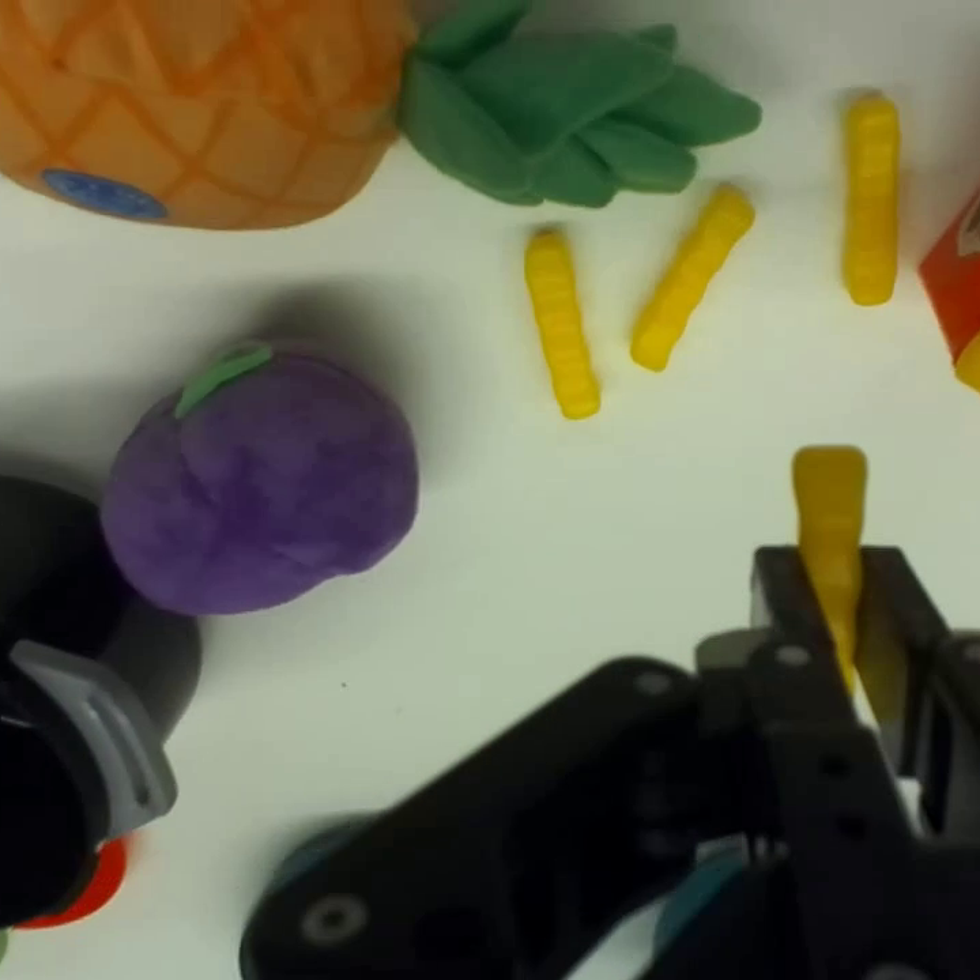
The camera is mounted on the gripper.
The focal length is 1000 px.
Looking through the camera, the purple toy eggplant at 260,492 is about 25 cm away.
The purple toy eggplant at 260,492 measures 8 cm across.
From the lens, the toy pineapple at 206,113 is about 19 cm away.
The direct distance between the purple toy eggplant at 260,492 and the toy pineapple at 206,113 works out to 9 cm.
